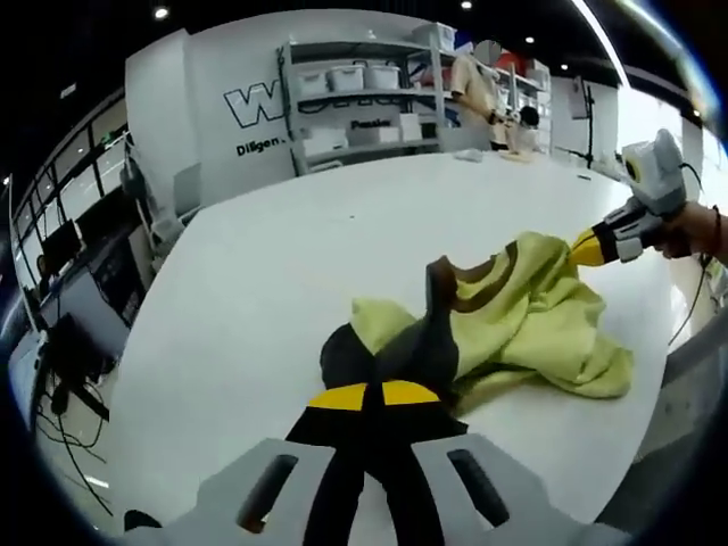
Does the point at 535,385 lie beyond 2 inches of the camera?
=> yes
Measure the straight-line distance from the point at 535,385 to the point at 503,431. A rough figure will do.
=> 2 inches
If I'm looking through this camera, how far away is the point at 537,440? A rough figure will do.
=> 4 inches
